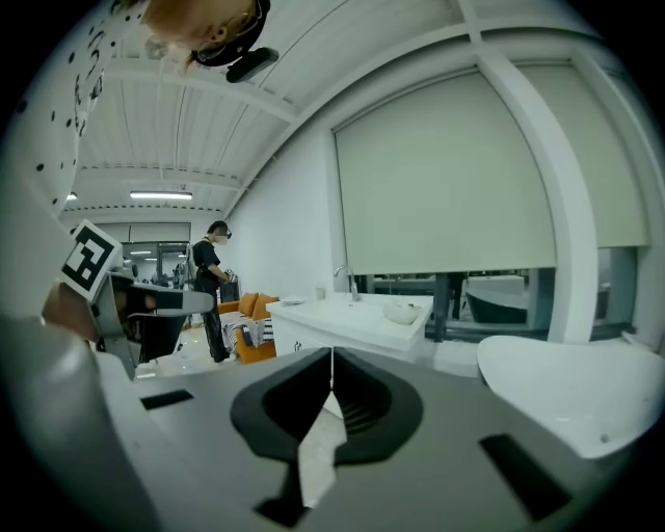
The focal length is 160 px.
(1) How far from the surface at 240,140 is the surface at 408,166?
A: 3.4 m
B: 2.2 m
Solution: B
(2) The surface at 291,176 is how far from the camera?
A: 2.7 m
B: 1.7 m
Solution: B
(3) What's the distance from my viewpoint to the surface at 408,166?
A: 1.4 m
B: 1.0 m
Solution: B
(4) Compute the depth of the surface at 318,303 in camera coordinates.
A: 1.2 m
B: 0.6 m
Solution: A
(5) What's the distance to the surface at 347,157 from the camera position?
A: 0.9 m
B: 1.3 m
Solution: B
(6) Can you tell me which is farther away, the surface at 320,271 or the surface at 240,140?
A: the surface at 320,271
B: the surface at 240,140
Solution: B
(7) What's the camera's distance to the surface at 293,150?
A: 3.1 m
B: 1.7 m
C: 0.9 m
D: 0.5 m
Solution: B
